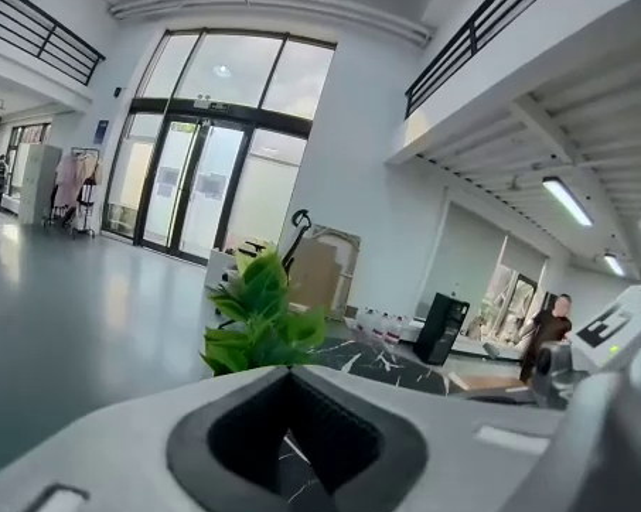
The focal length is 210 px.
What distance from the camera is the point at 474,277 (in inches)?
142.31

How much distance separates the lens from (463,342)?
3500 mm

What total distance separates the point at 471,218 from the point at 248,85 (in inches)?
174.43

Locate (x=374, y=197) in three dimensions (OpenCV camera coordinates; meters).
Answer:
(0.797, -0.862, 3.107)

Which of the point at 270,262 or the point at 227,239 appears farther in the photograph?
the point at 227,239

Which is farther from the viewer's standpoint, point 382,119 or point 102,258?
point 382,119

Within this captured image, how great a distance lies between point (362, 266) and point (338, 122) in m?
2.199

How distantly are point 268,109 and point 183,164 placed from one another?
166.9 centimetres

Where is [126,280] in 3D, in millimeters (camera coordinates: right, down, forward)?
(-2173, 265, 1829)

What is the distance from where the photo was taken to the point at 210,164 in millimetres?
3053

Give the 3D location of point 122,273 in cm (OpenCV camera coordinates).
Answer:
(-235.9, 19.4, 192.2)

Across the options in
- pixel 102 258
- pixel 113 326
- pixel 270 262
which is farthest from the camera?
pixel 102 258

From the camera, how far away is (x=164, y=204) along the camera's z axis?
2.991 meters

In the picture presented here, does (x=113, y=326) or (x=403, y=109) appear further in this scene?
(x=403, y=109)

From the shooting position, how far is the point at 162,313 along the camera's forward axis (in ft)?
5.265

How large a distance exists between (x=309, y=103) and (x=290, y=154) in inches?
36.89

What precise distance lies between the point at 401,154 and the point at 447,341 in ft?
9.190

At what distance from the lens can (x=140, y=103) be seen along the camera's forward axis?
8.464ft

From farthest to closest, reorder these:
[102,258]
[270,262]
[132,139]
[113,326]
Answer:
[132,139] → [102,258] → [113,326] → [270,262]

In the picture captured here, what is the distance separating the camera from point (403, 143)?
8.405 feet

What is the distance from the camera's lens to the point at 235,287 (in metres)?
0.313

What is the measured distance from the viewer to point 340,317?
2.982m

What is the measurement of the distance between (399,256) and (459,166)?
1.667 meters
